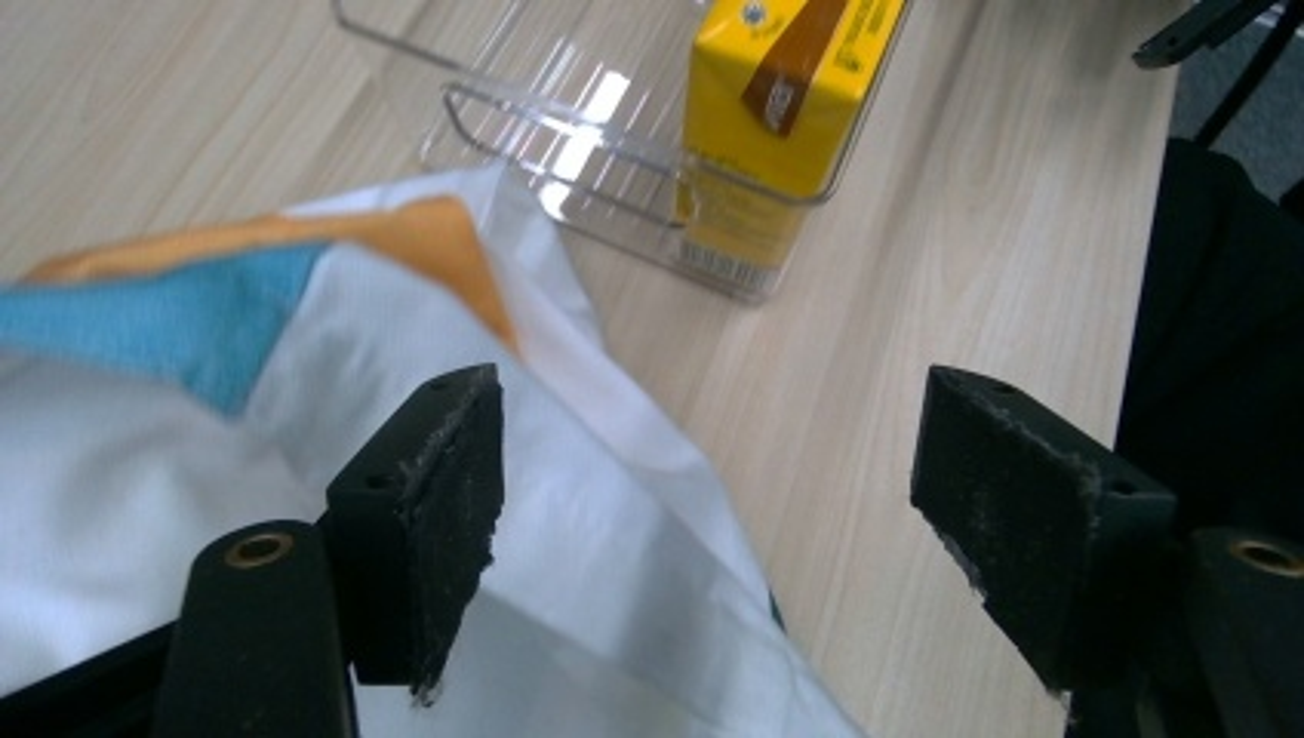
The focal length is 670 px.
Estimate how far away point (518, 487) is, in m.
0.140
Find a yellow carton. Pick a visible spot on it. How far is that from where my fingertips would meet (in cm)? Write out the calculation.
Where the fingertips would meet: pixel (709, 413), depth ≈ 11.4 cm
Yellow carton: pixel (788, 53), depth ≈ 14.8 cm
Forward = object depth - fingertip depth = 14.8 - 11.4 = 3.4 cm
Right of the fingertips ≈ 2.1 cm
Down from the fingertips ≈ -7.8 cm
Distance = sqrt(forward^2 + right^2 + down^2) = sqrt(3.4^2 + 2.1^2 + (-7.8)^2) = 8.8 cm
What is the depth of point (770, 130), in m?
0.163
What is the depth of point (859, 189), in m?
0.269
